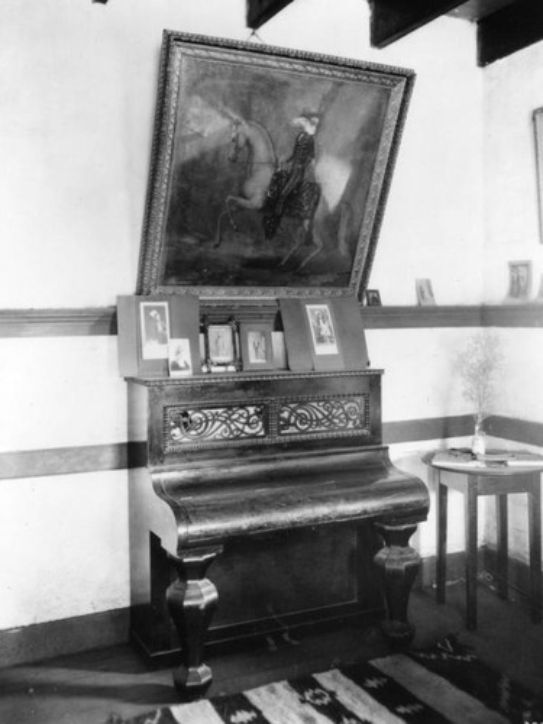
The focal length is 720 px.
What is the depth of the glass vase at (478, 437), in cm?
411.7
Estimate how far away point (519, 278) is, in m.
4.38
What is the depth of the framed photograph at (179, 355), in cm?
356.4
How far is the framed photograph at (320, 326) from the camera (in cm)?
397.5
